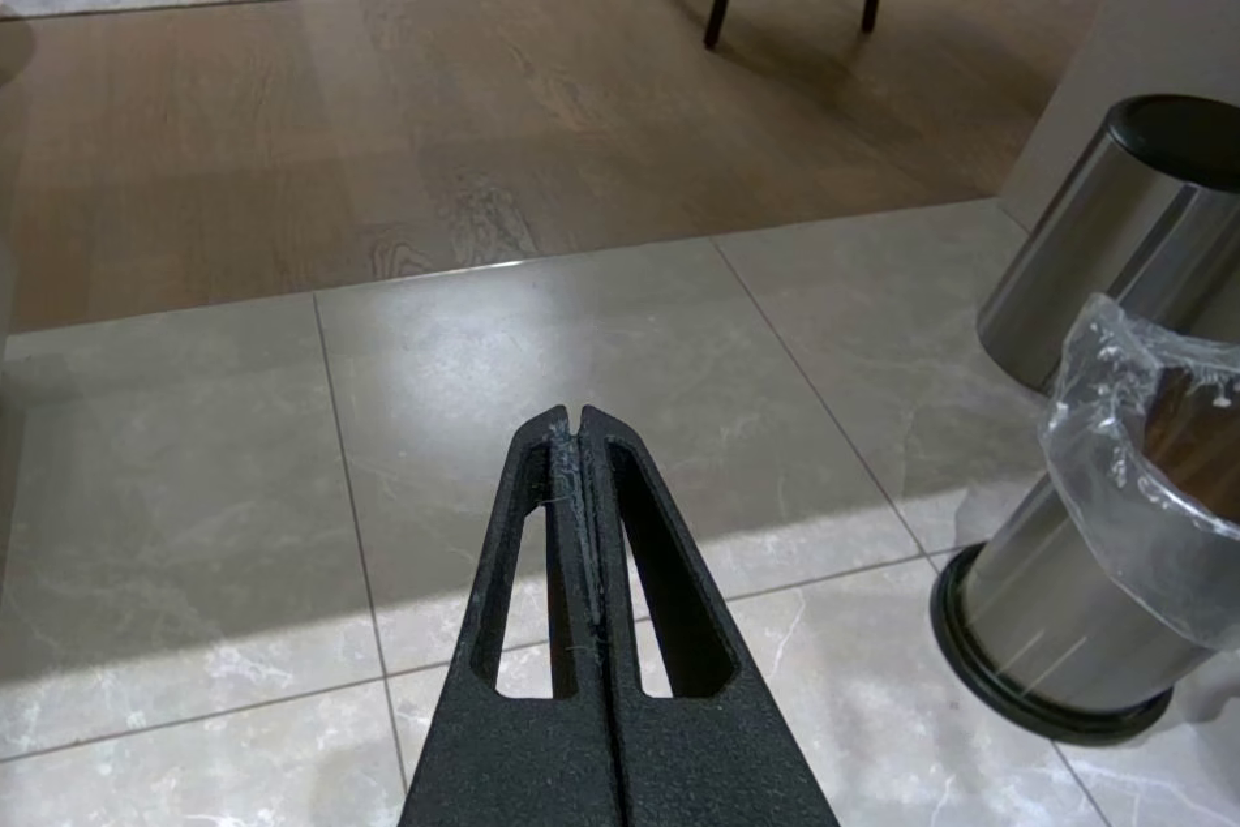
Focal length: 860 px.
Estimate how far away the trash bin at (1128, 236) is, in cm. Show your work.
Physical size ≈ 20.1 cm
Opposite edges: (1064, 183), (1203, 298)
Size in the image = √((1203 - 1064)² + (298 - 183)²) = 180 px
Distance = focal length · physical size / size in the image = 860 · 20.1 / 180 = 96.0 cm
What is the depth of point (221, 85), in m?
1.623
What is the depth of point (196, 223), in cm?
132.5
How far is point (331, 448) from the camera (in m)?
1.024
